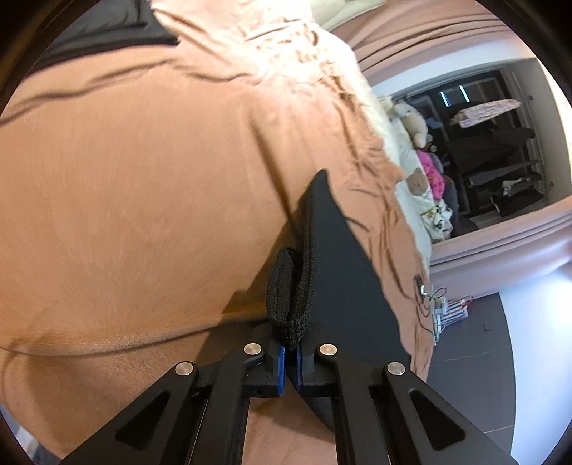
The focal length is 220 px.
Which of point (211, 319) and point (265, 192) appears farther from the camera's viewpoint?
point (265, 192)

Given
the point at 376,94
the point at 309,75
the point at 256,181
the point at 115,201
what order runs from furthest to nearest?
the point at 376,94 > the point at 309,75 > the point at 256,181 > the point at 115,201

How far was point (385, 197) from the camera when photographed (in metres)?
0.625

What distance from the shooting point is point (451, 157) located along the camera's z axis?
1393mm

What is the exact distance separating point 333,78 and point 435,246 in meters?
1.440

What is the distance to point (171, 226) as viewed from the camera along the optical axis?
152mm

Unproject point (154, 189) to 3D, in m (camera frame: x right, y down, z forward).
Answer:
(-0.103, -0.046, 0.146)

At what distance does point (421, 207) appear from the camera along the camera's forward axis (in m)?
1.434

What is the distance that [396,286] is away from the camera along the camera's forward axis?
0.577 meters

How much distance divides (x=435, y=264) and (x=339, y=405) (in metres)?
1.869

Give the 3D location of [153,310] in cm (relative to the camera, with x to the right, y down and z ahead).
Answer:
(-8.8, 4.2, 12.4)

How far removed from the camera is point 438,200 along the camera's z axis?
1.405 m

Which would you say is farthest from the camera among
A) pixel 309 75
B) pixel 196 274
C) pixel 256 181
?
pixel 309 75

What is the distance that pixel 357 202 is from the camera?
502 mm

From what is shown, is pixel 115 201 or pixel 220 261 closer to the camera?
pixel 115 201

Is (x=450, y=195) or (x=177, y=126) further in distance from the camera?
(x=450, y=195)

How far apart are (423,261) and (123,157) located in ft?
4.192

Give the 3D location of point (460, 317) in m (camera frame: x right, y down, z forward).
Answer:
(1.534, 0.617, 1.408)

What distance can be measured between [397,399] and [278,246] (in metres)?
0.203

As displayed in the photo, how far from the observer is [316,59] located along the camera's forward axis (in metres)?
0.534

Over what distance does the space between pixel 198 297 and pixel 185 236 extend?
48 mm

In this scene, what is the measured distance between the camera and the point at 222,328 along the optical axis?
158 mm

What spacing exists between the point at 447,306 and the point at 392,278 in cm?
130.4
